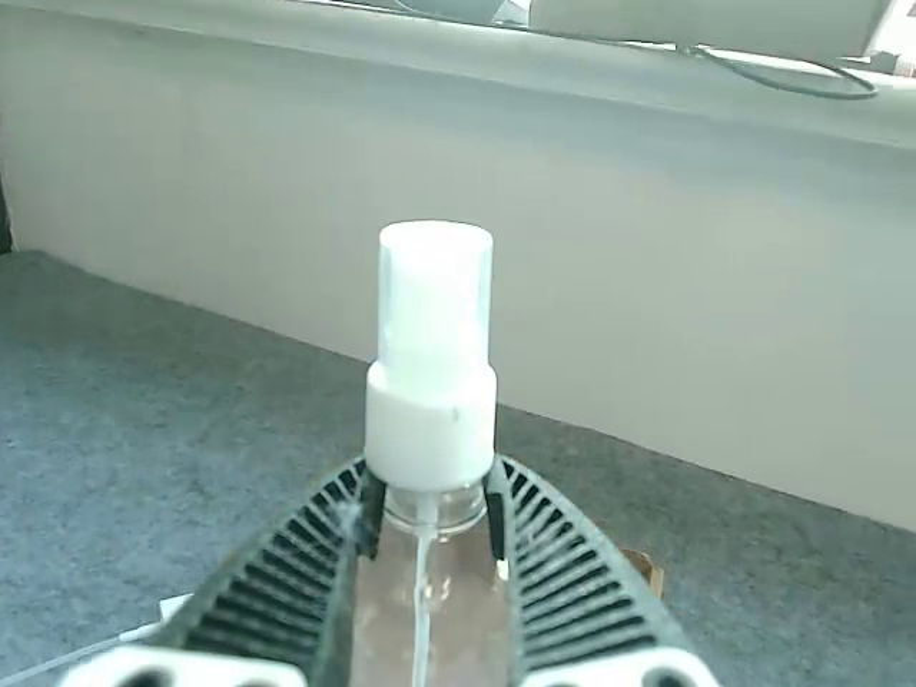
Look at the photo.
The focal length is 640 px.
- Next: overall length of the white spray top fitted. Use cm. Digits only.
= 4.6
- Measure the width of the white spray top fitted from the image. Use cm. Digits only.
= 1.8
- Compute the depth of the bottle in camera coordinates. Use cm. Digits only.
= 11.9
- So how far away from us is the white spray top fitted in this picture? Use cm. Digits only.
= 10.5
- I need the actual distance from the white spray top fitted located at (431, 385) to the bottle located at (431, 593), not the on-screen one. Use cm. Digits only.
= 4.1
